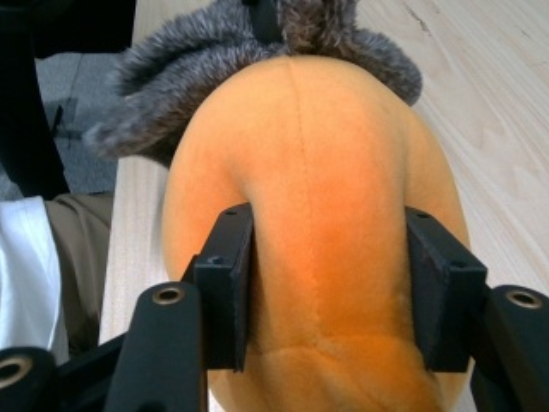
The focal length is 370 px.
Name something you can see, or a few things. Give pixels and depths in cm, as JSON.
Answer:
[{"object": "orange plush toy", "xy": [318, 206], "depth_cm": 8.3}]

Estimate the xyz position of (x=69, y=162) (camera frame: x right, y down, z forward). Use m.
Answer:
(-0.649, -0.139, 1.198)

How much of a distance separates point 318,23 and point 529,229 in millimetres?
165

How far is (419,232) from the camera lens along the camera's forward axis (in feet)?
0.270

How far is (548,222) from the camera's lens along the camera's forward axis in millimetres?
204

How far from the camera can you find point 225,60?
14.9 centimetres

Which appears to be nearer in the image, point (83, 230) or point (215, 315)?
point (215, 315)

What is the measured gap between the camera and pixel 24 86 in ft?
1.235

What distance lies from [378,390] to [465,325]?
0.022 m

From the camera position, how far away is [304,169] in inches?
3.39

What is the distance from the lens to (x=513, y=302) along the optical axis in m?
0.063

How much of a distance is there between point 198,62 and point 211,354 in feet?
0.390

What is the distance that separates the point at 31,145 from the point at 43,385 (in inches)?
17.86

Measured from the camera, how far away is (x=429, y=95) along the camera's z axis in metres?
0.277

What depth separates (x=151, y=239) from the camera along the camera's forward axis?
21.4 cm

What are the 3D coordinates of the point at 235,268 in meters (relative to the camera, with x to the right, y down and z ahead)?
(-0.007, 0.012, 0.072)

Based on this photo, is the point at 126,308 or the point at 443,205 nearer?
the point at 443,205

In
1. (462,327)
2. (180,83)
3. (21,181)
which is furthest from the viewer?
(21,181)
